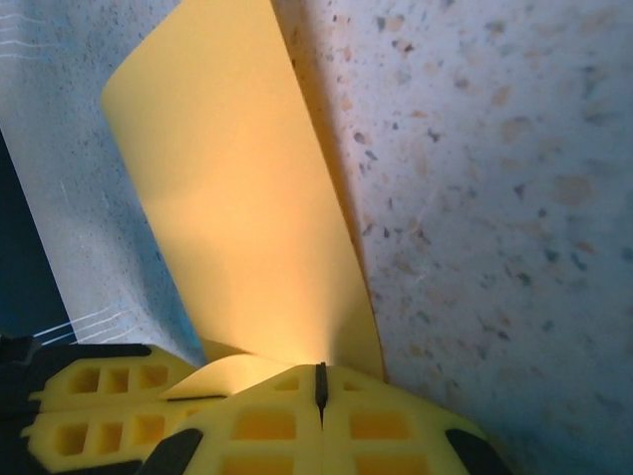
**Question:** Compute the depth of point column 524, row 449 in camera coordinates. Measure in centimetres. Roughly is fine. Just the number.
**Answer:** 6

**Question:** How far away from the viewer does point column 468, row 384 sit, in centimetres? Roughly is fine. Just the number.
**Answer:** 7

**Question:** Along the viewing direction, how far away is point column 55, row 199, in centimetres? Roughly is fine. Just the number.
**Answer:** 36

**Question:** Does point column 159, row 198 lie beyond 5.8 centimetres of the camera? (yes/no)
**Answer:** yes

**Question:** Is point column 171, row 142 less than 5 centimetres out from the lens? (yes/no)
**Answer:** no

